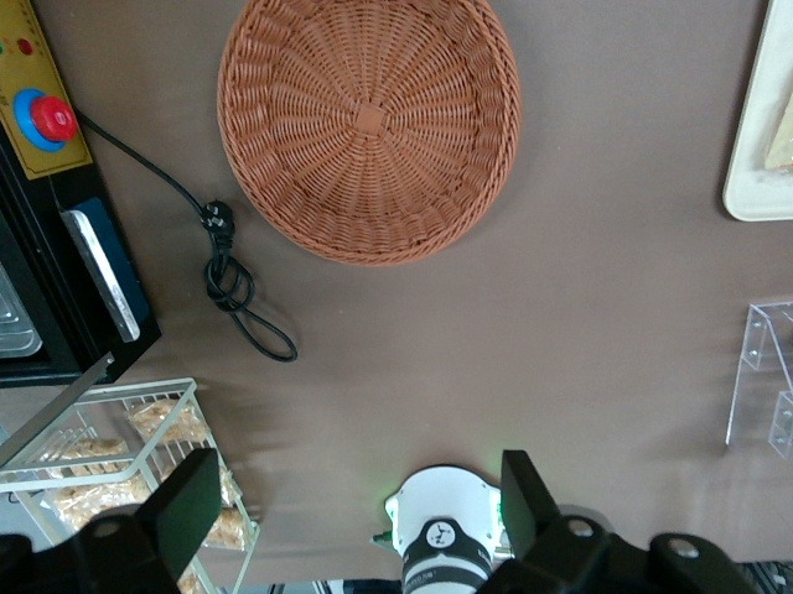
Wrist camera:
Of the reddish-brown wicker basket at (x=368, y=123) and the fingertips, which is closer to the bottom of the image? The fingertips
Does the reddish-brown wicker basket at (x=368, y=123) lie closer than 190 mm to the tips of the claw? No
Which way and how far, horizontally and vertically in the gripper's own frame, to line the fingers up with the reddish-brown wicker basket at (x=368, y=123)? Left 19 mm, then up 183 mm
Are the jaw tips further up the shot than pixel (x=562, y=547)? Yes
